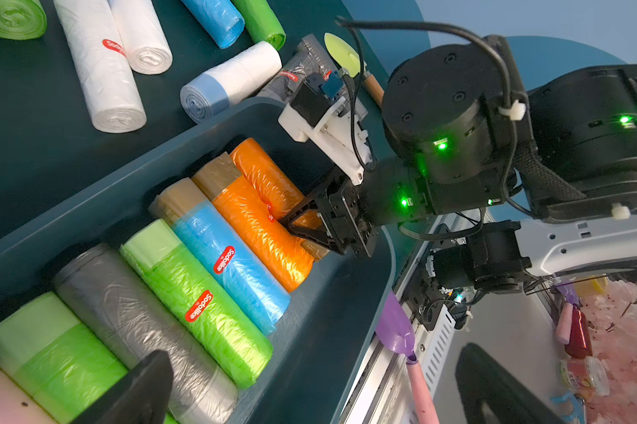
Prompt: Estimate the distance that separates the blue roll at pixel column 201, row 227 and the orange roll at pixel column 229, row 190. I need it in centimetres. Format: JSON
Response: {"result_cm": 4.4}

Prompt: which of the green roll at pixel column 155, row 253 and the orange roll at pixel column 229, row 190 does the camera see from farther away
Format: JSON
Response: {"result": "orange roll"}

